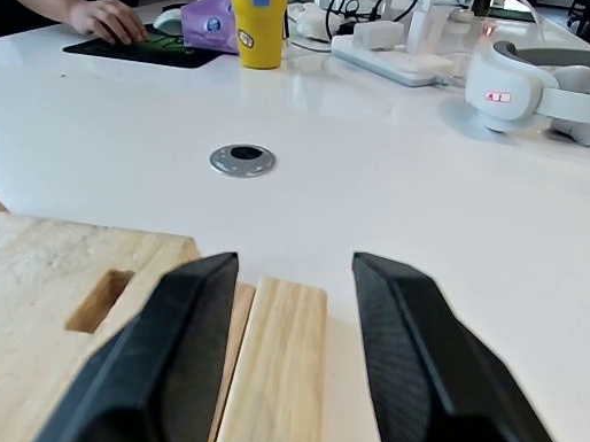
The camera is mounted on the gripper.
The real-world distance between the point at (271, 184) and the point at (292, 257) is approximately 3.5 inches.
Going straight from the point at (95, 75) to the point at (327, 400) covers 20.8 inches.
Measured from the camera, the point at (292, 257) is 8.5 inches away.
